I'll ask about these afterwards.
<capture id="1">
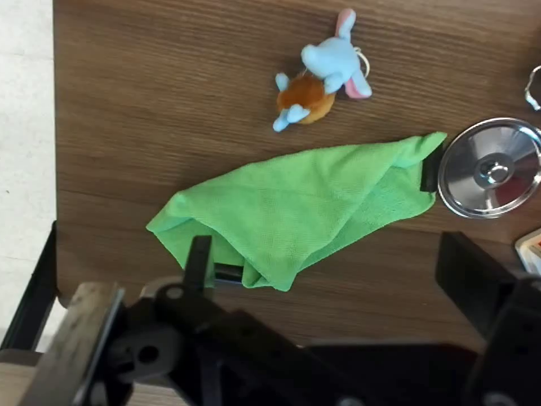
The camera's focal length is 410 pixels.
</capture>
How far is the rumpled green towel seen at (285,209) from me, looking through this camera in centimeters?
39.3 centimetres.
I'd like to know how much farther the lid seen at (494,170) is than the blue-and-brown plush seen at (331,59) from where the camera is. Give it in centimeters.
6.2 centimetres.
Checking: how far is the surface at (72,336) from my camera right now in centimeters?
9.5 centimetres.
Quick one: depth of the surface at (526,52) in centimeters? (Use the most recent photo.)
35.7 centimetres.
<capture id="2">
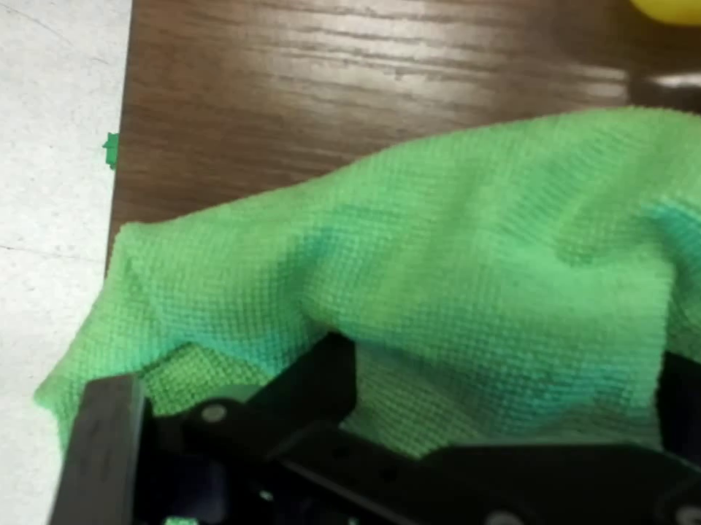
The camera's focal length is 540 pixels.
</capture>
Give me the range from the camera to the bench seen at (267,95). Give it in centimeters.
16.3 centimetres.
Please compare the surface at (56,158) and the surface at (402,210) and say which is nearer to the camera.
The surface at (402,210).
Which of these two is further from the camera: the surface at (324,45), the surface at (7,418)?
The surface at (7,418).
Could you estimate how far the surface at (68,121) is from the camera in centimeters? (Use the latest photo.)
98.6 centimetres.
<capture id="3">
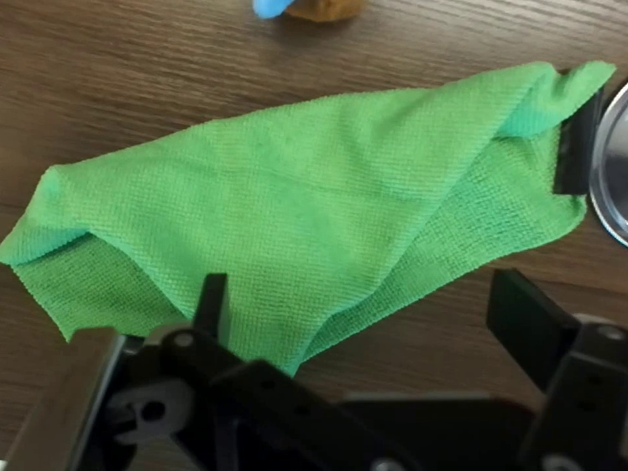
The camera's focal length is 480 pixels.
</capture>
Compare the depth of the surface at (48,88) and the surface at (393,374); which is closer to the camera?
The surface at (48,88).
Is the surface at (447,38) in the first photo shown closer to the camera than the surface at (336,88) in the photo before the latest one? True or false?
False.
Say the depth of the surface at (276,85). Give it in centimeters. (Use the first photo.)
37.2 centimetres.
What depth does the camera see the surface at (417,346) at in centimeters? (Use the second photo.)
11.6 centimetres.
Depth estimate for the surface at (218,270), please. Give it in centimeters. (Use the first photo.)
43.5 centimetres.
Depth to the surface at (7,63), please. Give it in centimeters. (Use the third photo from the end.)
108.8 centimetres.
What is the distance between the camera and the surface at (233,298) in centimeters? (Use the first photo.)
46.3 centimetres.
